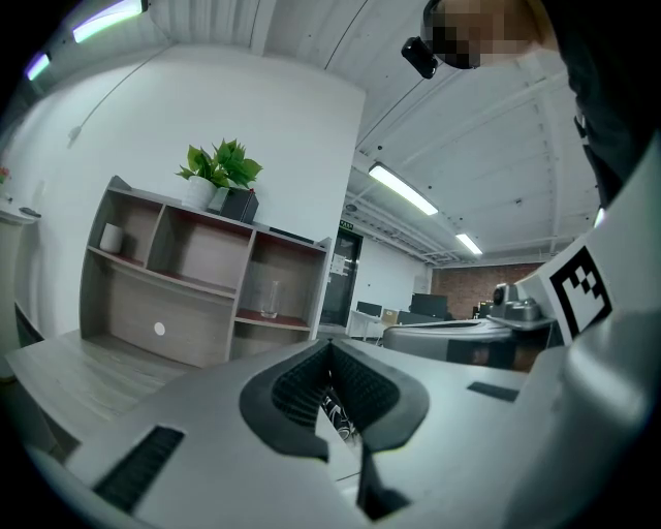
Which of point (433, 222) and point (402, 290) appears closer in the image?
point (433, 222)

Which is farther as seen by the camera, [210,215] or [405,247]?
[405,247]

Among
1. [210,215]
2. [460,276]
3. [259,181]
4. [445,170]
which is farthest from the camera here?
[460,276]

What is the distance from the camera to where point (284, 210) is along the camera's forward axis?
0.611m

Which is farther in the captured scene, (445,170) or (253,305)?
(445,170)

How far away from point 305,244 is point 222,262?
31.5 cm

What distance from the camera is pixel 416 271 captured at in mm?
4479

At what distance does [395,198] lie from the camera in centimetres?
245.6

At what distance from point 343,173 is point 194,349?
103.6cm

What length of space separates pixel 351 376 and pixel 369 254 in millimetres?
3892

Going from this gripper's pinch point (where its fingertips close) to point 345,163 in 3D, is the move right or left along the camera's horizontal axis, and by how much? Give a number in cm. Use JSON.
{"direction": "right", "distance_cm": 8.5}

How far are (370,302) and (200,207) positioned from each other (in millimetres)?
3823

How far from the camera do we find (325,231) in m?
0.684

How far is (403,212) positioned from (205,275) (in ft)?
10.381

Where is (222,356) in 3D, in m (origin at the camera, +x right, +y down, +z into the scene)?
(-0.399, 0.352, 0.470)

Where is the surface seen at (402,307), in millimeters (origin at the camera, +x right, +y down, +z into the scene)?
(2131, 1258, 4165)

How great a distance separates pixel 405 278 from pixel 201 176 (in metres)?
4.755

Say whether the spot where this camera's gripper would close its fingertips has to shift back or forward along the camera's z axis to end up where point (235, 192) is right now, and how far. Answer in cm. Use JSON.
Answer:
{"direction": "forward", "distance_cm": 33.1}

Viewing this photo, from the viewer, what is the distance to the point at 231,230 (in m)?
0.497

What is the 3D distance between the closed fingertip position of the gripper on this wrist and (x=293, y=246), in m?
0.472

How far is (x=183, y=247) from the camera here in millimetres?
446

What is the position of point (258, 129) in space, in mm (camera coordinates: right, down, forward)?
(-333, -644, 572)

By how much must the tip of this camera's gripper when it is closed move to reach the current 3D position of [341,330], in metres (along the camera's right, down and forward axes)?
(0.287, 1.457, 3.270)

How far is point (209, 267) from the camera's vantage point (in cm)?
48.4

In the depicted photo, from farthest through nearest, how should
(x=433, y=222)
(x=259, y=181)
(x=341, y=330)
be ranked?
(x=341, y=330) → (x=433, y=222) → (x=259, y=181)

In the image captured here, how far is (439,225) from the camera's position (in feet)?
9.323

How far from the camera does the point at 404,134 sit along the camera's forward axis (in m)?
1.328
